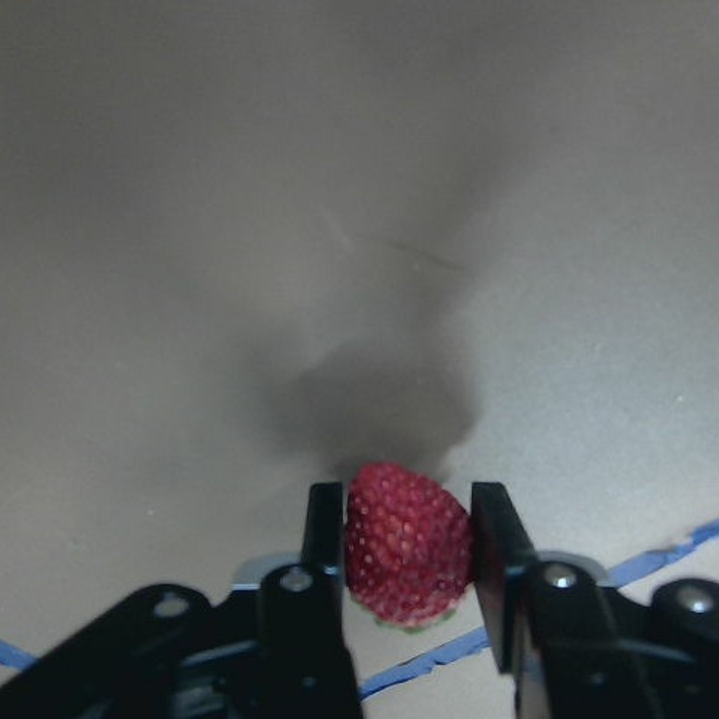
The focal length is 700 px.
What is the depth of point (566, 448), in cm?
16.0
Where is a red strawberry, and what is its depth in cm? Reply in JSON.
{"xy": [408, 528], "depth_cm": 14.0}
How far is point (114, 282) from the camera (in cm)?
13.0
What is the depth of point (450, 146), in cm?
11.5
